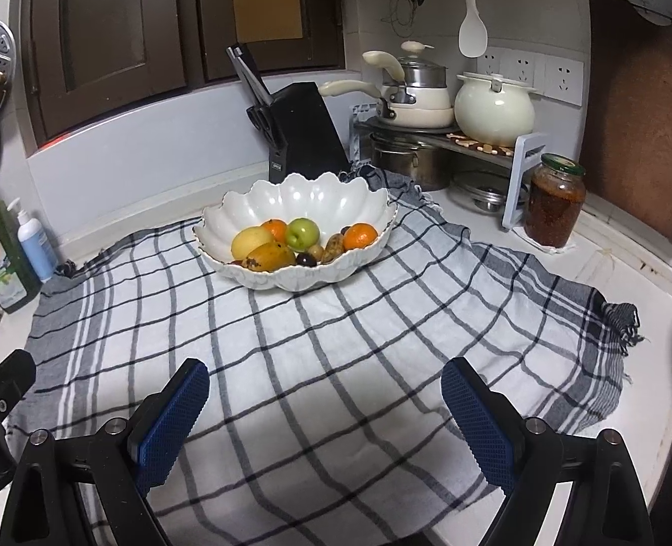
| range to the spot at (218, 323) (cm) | 35.1 |
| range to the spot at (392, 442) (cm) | 22.8 |
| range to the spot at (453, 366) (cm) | 9.9 |
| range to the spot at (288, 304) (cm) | 37.2 |
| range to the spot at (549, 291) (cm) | 35.9 |
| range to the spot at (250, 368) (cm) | 29.7 |
